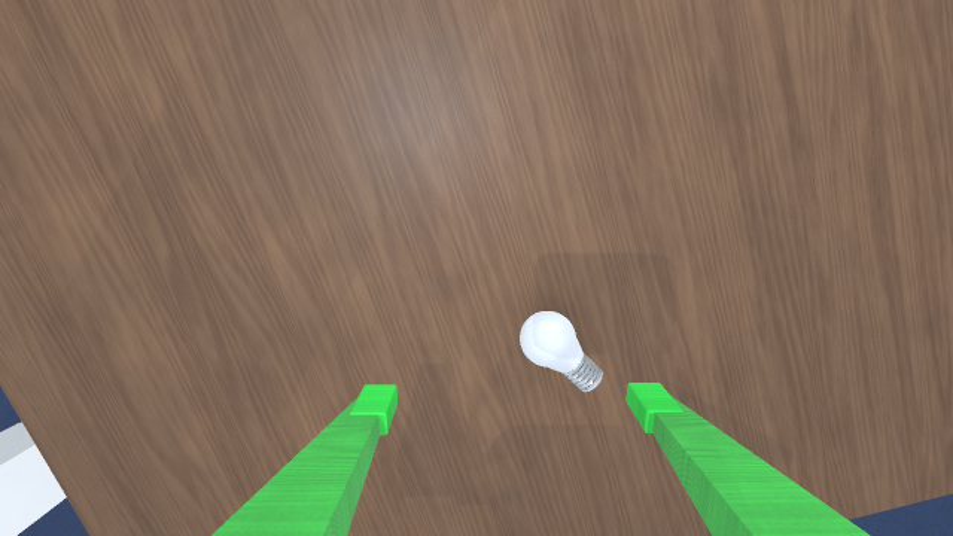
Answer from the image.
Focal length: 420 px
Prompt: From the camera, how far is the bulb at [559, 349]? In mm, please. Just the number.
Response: 179

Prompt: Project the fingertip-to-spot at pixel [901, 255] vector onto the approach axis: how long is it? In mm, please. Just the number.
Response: 66

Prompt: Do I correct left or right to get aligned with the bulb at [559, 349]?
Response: right

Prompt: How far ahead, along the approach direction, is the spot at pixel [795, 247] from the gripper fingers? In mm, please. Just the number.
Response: 67

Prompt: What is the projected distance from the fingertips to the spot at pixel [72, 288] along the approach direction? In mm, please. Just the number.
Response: 66

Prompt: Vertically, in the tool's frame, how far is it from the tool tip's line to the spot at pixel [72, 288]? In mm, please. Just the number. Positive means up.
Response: 17

